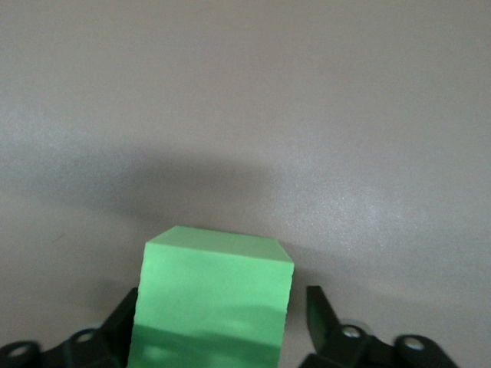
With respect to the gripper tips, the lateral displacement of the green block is 0.1 in left.
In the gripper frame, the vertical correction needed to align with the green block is 0.9 in up.
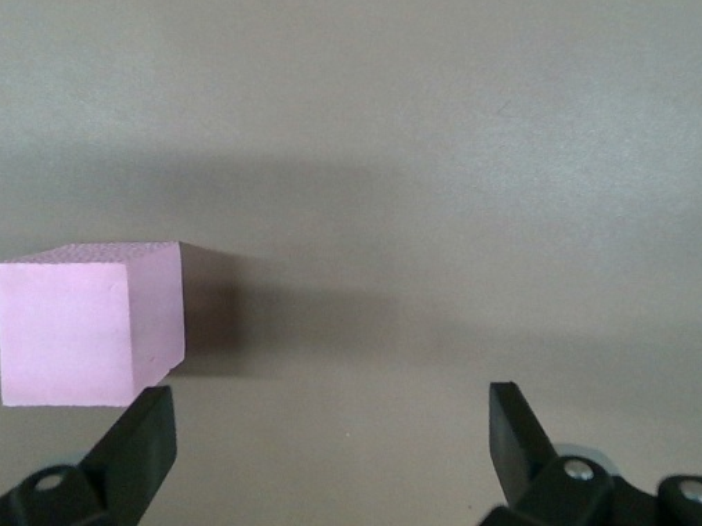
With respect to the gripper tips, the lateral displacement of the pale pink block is 4.2 in left.
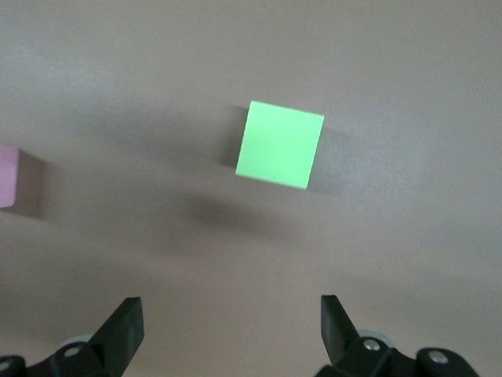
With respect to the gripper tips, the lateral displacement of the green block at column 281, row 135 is 1.4 in right.
